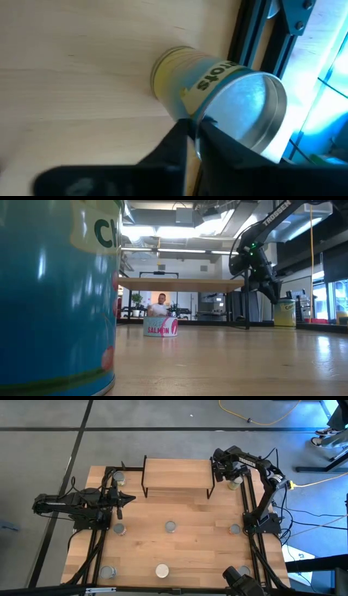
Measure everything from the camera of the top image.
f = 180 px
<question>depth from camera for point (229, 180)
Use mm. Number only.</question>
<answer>60</answer>
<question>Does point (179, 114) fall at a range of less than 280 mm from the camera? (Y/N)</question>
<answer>Y</answer>
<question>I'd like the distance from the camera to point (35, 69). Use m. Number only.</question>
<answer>0.139</answer>
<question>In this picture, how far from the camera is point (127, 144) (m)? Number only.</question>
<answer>0.198</answer>
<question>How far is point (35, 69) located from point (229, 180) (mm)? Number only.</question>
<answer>160</answer>
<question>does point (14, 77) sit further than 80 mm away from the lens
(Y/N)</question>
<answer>Y</answer>
